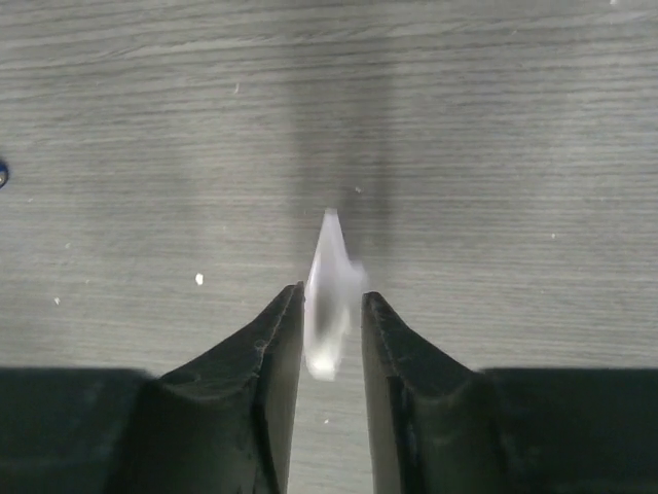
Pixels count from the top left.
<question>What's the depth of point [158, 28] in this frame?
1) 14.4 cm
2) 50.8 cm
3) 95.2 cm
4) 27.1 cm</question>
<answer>1</answer>
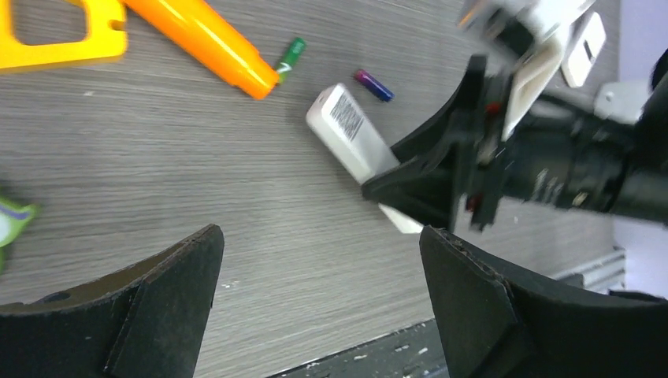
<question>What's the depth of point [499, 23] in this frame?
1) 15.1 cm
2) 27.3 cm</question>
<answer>1</answer>
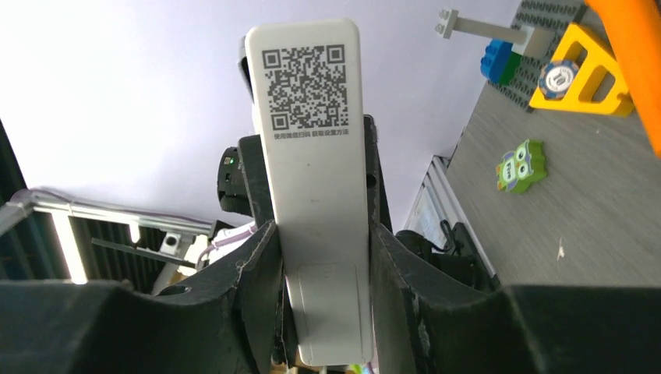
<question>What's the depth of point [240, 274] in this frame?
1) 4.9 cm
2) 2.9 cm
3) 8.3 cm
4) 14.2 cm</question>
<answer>3</answer>
